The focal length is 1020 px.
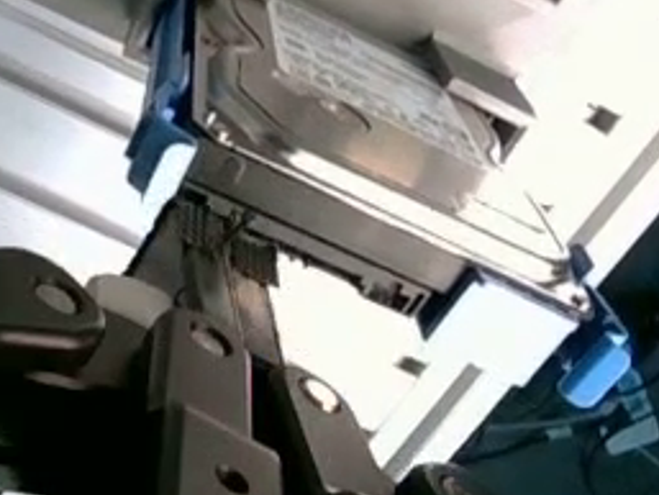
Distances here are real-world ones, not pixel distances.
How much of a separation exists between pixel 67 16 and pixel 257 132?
0.152 meters

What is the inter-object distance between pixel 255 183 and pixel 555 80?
0.192m

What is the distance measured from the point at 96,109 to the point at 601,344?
20.4 centimetres

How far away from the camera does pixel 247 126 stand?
0.216 metres

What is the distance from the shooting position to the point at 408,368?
43.0 cm

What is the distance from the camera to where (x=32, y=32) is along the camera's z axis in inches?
13.61

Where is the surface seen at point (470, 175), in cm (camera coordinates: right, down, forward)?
(3.3, -1.7, 25.8)

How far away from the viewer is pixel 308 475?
11.2 centimetres

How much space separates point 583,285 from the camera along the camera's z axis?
25.0 centimetres

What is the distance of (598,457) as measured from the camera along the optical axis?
1.508 metres

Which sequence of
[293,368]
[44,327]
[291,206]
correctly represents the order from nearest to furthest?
1. [44,327]
2. [293,368]
3. [291,206]

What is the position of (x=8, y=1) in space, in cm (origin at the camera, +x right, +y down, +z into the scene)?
(-10.9, -8.4, 34.0)

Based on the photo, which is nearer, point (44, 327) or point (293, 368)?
point (44, 327)

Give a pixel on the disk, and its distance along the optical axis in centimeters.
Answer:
[352,96], 26.5 centimeters

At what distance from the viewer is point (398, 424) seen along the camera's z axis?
442 millimetres

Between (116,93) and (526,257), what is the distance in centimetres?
17.9

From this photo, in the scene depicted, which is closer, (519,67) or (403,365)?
(519,67)

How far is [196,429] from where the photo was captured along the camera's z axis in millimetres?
100
